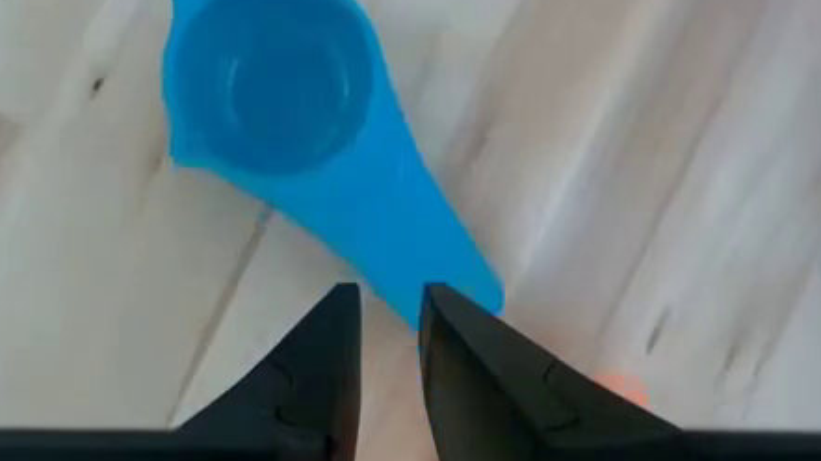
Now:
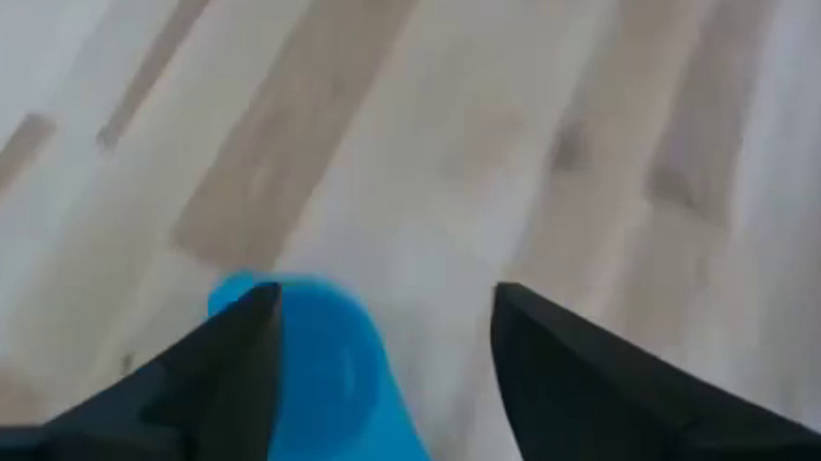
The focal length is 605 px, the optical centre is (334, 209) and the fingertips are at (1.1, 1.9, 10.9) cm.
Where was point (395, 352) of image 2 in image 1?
[396, 63]
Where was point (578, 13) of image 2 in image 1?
out of view
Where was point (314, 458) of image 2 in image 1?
[301, 173]
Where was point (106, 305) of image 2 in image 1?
[69, 19]
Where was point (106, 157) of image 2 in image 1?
out of view
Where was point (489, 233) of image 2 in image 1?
out of view
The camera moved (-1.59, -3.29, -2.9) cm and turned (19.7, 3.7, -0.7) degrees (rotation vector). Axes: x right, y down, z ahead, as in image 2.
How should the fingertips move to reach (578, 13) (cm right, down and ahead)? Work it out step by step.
Same point in image 1: out of view, so can't triangulate
Depth ≈ 30.9 cm
Right of the camera ≈ 12.6 cm
Down from the camera ≈ -10.1 cm
From the fingertips = (right, down, depth) − fingertips = (12.6, -10.1, 30.9) − (1.1, 1.9, 10.9) = (11.5, -12.0, 20.0) cm
Between the fingers? no
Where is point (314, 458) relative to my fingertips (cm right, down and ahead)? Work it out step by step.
Same point in image 1: (301, 173)
Lens distortion: small
Corrected for the turn = (301, 173) rotated by (-19.7, -3.7, 0.7) degrees = (258, 386)
Parallax in y = 386 − 458 = -72 px
Pixels from centre = 386 − 209 = 177 px
Depth = (focal length × move down − pixels from centre × move ahead) / parallax = (605 × (-3.29) − 177 × (-2.9)) / (-72) = (-1990.45 − (-513.3)) / (-72) = -1477.15 / (-72) = 20.5 cm
Right of the camera = (x − centre x) × depth / focal length = (314 − 334) × 20.5 / 605 = -0.7 cm
Down from the camera = (y − centre y) × depth / focal length = (458 − 209) × 20.5 / 605 = 8.4 cm
From the fingertips = (right, down, depth) − fingertips = (-0.7, 8.4, 20.5) − (1.1, 1.9, 10.9) = (-1.8, 6.5, 9.6) cm
Between the fingers? no
